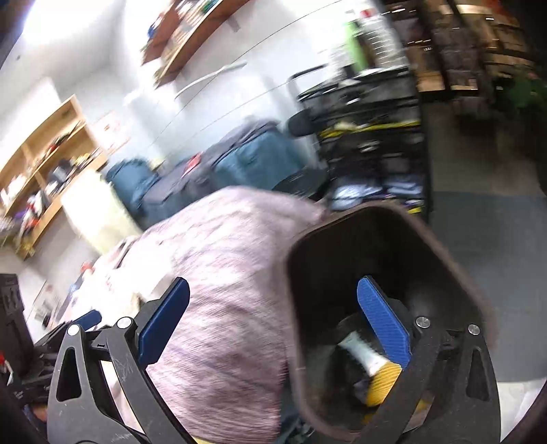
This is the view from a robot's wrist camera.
1. Estimate the distance from the camera to the point at (173, 85).
147.5 cm
2. Between the point at (130, 255) and the point at (229, 273), which is further from where the shot was taken?
the point at (130, 255)
3. The point at (302, 216) is how far from the point at (202, 113)?
162.2 cm
4. Quick one: the point at (235, 52) nearer the lens than the point at (443, 177)?
yes
5. Depth to the point at (202, 113), please.
157.2 cm
